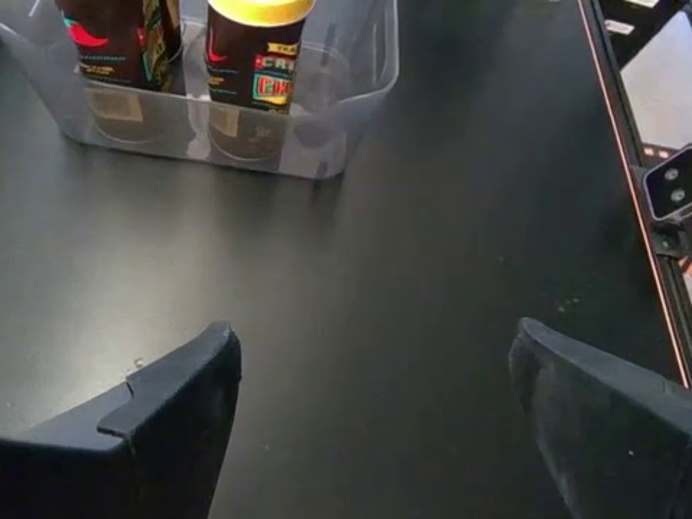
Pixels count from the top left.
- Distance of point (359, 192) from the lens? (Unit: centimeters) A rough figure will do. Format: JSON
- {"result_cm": 30}
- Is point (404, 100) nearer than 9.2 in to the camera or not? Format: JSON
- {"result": false}
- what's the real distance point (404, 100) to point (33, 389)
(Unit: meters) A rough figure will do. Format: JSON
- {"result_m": 0.30}
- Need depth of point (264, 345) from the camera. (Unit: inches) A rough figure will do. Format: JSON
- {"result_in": 10}
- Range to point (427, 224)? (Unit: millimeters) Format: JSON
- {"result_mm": 307}
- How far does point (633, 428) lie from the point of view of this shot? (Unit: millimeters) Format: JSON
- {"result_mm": 68}
